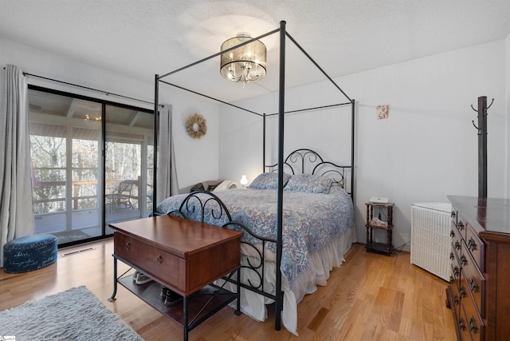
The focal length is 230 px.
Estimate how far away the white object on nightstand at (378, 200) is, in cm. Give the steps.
Endpoints: (369, 199), (388, 200)
True span ≈ 25.4 cm
Span in the image = sqrt((388 - 369)^2 + (200 - 199)^2) = 19 px
Depth = focal length * true span / span in the image = 230 * 25.4 / 19 = 307.5 cm
